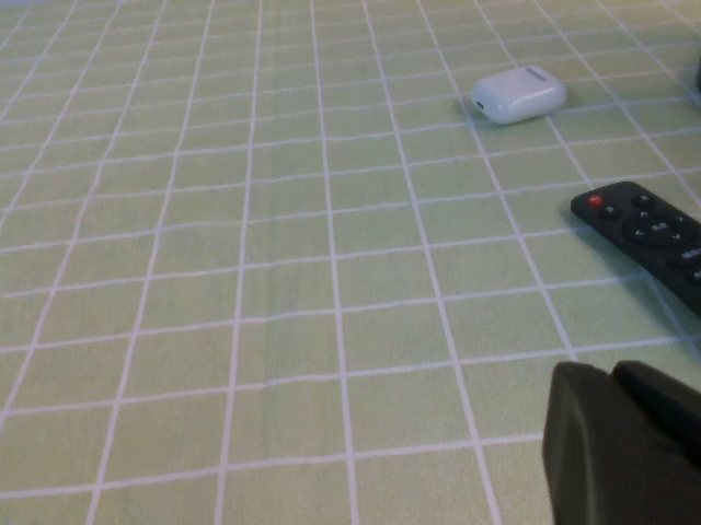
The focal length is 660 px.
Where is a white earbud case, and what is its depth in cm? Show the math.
Pixel: (517, 94)
Edges: (474, 106), (562, 82)
Span in the image = √((562 − 474)² + (106 − 82)²) = 91 px
Physical span ≈ 5.6 cm
Distance from the camera = focal length × physical span ÷ span in the image = 660 × 5.6 ÷ 91 = 40.6 cm
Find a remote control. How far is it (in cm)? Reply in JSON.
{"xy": [646, 224], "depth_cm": 31.8}
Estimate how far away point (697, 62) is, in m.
0.47
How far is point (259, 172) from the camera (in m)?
0.42
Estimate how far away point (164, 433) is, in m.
0.27
